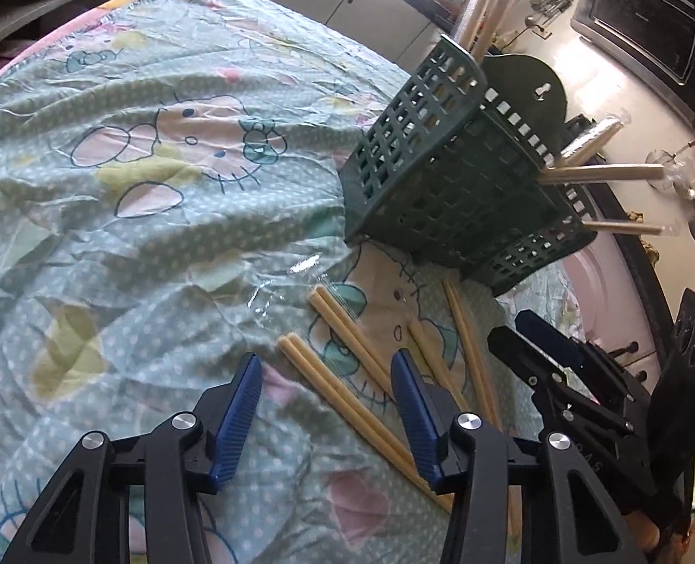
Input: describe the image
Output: A gripper with black and blue fingers is over a cartoon-print cloth with several pale wooden sticks lying on it, next to a dark green slotted plastic basket holding more sticks.
Input: The spot at (x=391, y=206) to the spot at (x=389, y=340), how far? Give it in inches. Just the number.
Output: 3
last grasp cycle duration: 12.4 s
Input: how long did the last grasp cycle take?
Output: The last grasp cycle took 12.4 s.
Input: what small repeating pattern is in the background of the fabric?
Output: white polka dots
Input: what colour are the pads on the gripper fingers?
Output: dark blue
Input: What's the depth to the spot at (x=391, y=206)? Give it in inches. Just the number.
Output: 7
Input: I'd like to know the distance between the spot at (x=433, y=82) and the tablecloth near (x=114, y=214). Give it in inches. Just the number.
Output: 7
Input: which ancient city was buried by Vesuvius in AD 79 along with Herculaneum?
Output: Pompeii
Input: Does the camera see the spot at (x=49, y=320) from a shorter distance than the tablecloth near (x=114, y=214)? (yes/no)
Output: Yes
